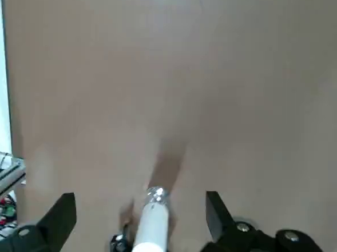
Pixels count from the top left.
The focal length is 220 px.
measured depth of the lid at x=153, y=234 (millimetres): 413
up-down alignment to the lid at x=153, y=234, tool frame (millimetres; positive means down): 196
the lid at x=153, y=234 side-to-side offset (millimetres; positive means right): 6
